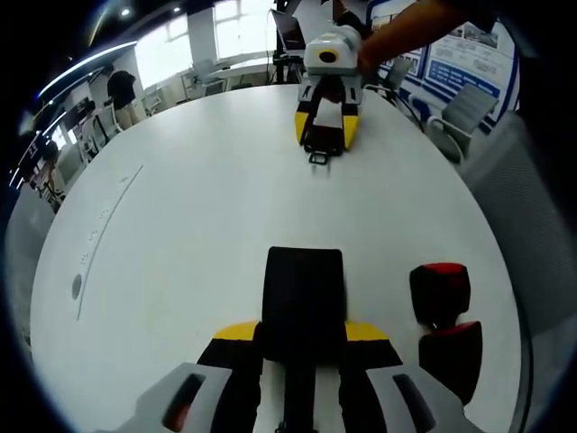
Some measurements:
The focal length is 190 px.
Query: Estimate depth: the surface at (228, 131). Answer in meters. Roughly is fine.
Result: Approx. 0.29 meters
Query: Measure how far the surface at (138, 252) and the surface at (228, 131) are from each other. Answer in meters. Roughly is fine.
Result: Approx. 0.25 meters
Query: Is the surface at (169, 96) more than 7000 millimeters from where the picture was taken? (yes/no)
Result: No
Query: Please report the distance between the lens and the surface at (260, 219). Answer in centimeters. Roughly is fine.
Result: Approx. 18 centimeters
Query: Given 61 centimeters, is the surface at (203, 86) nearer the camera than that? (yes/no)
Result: No
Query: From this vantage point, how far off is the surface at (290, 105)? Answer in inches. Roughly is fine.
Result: Approx. 14 inches
